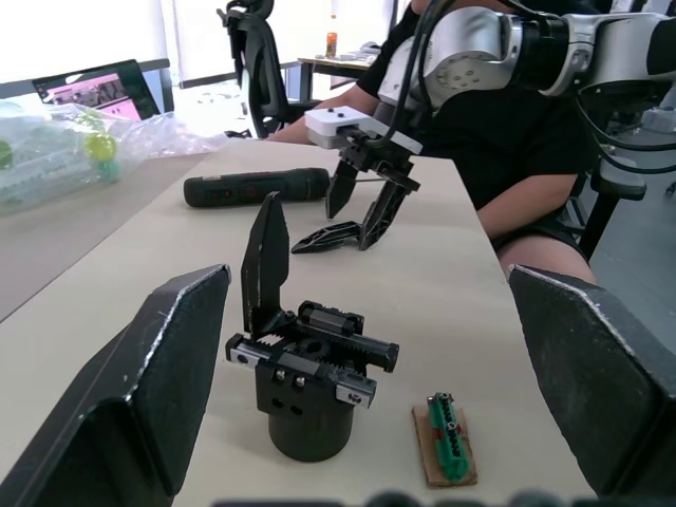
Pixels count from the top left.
The estimated depth of the spot at (x=649, y=335) from the camera is 7 cm.
Of the pair the spot at (x=389, y=89) and the spot at (x=273, y=353), the one farther out is the spot at (x=389, y=89).
The camera is separated from the spot at (x=281, y=370) by 19 cm.
